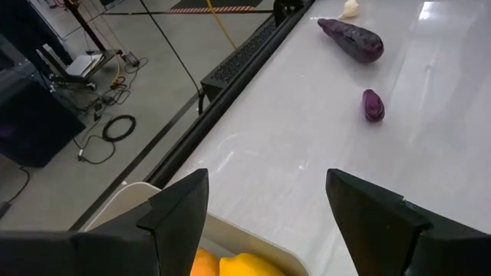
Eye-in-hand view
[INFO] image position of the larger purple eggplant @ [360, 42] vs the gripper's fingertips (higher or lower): higher
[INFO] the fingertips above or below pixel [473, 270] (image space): above
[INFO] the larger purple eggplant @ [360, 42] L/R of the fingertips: right
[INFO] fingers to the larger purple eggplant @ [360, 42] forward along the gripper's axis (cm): 31.1
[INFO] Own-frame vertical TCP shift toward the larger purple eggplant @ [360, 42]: up
